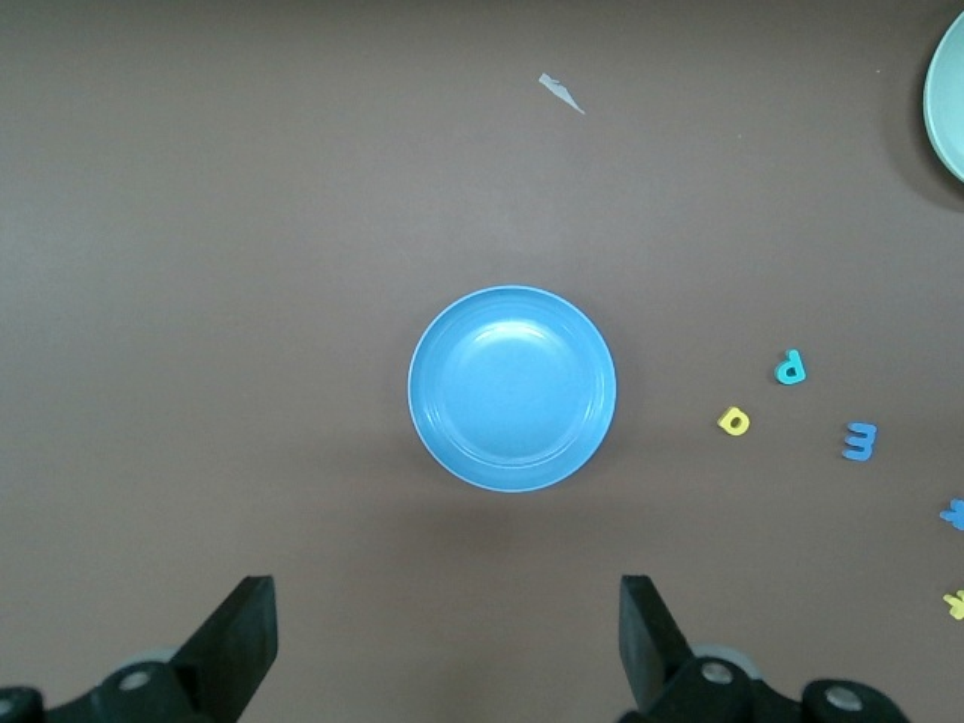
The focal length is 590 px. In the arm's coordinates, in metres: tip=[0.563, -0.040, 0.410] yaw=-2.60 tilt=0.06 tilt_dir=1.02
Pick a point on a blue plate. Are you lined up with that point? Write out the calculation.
Blue plate: at (509, 375)
Going straight down, the gripper lands at: (499, 382)
Error right in the picture ~ 0.011 m
Error up in the picture ~ 0.006 m
Picture right, in the arm's axes = (cos(yaw), sin(yaw)) = (cos(-2.60), sin(-2.60)) = (-0.857, -0.516)
Picture up, in the arm's axes = (-sin(yaw), cos(yaw)) = (0.516, -0.857)
Move = error right * picture right + error up * picture up = 0.011 * (-0.857, -0.516) + 0.006 * (0.516, -0.857) = (-0.006, -0.011) m
Goal = tip + move = (0.563, -0.040) + (-0.006, -0.011) = (0.557, -0.051) m
Length of the move = sqrt((-0.006)**2 + (-0.011)**2) = 0.013 m
Lined up (within 0.02 m)? 0.013 < 0.02, so yes
